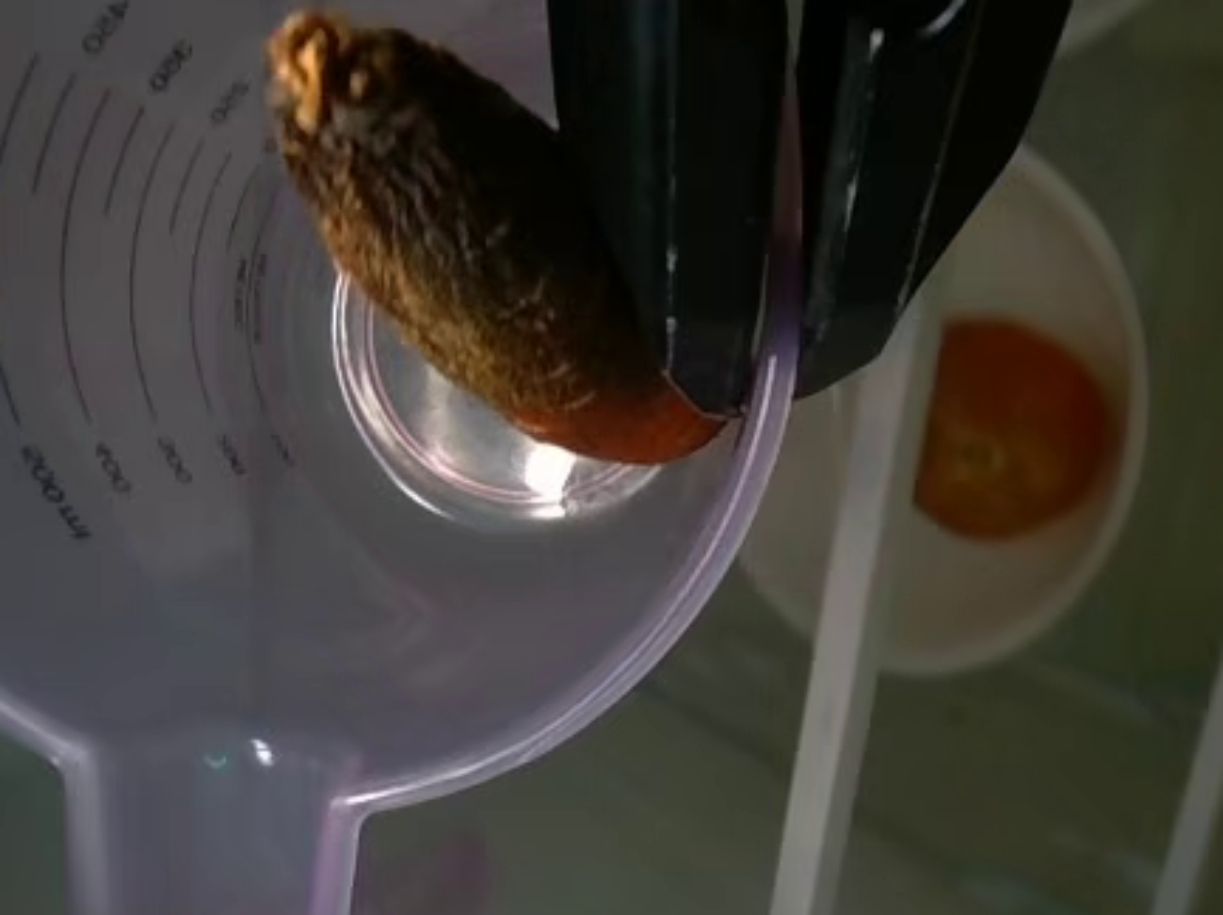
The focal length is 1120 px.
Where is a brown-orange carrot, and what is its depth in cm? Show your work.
Location: (456, 230)
Endpoints: (337, 14), (597, 458)
Apparent size = √((597 - 337)² + (458 - 14)²) = 515 px
True size ≈ 4.2 cm
Depth = focal length · true size / apparent size = 1120 · 4.2 / 515 = 9.1 cm
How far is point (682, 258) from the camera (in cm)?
7.3
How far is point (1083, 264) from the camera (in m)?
0.324
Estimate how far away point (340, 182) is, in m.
0.083
